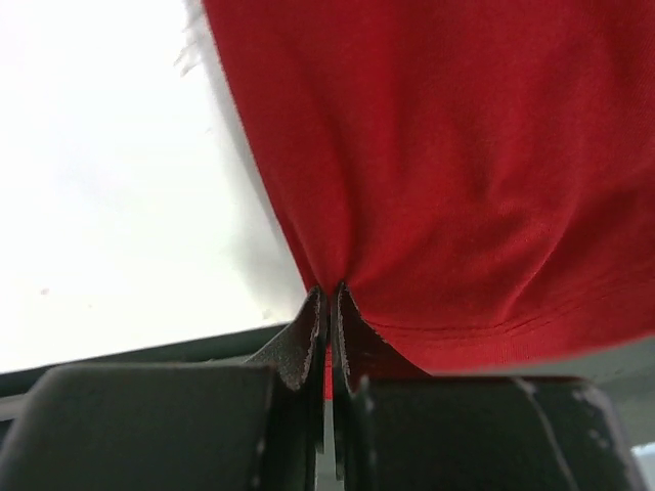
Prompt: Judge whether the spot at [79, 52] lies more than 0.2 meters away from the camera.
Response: No

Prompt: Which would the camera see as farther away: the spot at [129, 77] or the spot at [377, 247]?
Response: The spot at [377, 247]

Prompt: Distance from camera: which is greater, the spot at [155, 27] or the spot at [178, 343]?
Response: The spot at [178, 343]

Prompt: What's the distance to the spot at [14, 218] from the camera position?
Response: ~0.121 meters

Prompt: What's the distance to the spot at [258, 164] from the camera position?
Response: ~0.122 meters

